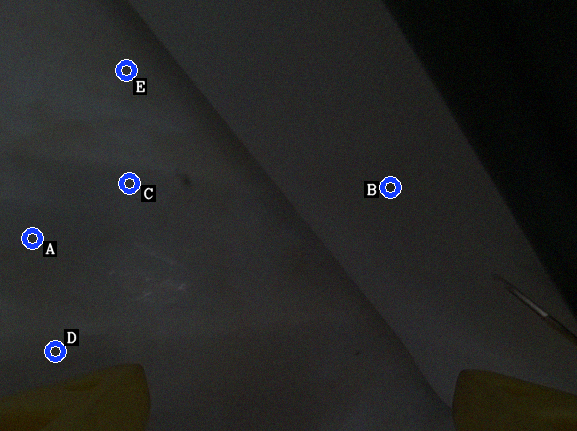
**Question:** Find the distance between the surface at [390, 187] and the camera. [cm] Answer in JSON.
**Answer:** {"result_cm": 10.0}

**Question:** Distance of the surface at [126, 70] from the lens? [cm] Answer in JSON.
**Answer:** {"result_cm": 12.8}

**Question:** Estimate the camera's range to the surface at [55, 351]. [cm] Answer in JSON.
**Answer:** {"result_cm": 11.1}

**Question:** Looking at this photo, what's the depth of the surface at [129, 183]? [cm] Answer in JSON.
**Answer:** {"result_cm": 12.5}

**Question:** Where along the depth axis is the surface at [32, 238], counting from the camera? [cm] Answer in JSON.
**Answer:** {"result_cm": 11.2}

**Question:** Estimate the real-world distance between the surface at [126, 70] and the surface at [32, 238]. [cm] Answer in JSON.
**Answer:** {"result_cm": 5.6}

